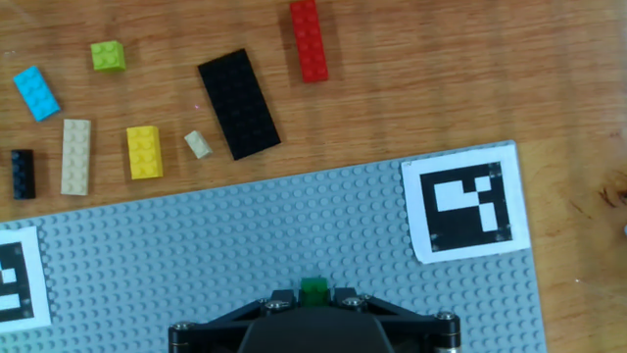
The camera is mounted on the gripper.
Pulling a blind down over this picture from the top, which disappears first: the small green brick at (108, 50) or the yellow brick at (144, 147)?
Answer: the small green brick
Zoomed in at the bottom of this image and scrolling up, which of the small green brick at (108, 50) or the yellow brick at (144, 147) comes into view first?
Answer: the yellow brick
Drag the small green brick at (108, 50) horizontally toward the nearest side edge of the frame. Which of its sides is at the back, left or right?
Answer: right
